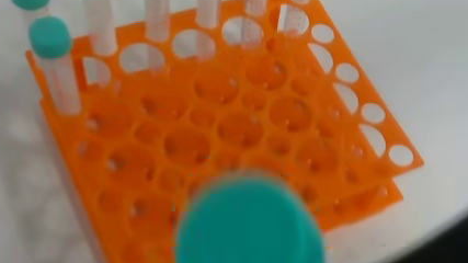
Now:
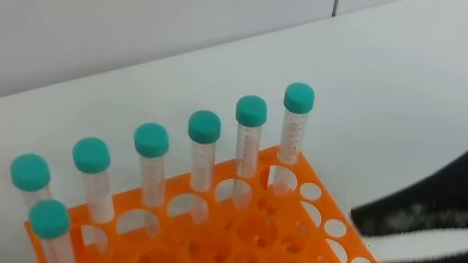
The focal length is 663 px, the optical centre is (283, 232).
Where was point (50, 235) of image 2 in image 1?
[51, 54]
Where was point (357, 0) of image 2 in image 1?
out of view
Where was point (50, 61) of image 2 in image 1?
out of view
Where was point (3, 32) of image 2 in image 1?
out of view
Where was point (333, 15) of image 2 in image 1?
out of view
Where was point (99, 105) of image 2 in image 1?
out of view
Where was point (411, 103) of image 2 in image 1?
out of view
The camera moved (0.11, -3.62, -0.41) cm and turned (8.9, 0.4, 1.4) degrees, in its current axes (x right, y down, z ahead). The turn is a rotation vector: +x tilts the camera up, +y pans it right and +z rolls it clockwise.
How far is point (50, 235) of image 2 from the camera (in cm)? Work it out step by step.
Match in image 1: (51, 54)
Lens distortion: small
Corrected for the turn = (51, 54) rotated by (-8.9, -0.4, -1.4) degrees = (49, 166)
Shift in y = 166 - 235 = -69 px
Pixels from centre = 166 - 232 = -66 px
Depth = (focal length · move down - pixels from centre · move ahead) / shift = (663 · (-3.62) - (-66) · (-0.41)) / (-69) = (-2400.06 - 27.06) / (-69) = -2427.12 / (-69) = 35.2 cm
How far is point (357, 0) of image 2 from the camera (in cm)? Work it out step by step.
Match in image 1: out of view, so can't triangulate
Depth ≈ 68.5 cm
